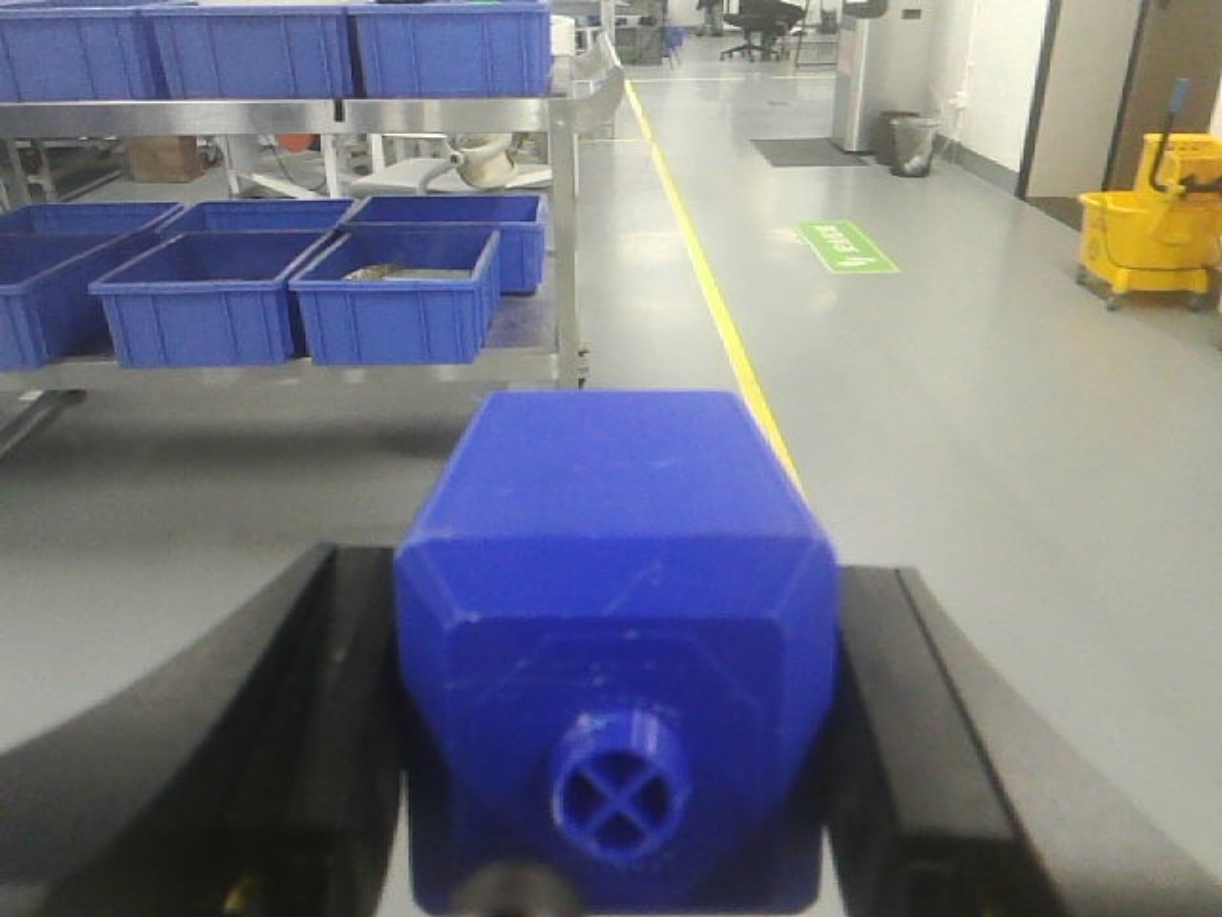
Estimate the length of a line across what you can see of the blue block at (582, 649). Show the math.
Real span: about 4.2 cm
Edges: (400, 649), (837, 649)
Span in pixels = 837 - 400 = 437 px
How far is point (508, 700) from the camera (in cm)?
8.6
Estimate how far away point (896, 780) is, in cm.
7.5
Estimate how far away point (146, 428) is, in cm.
241.4
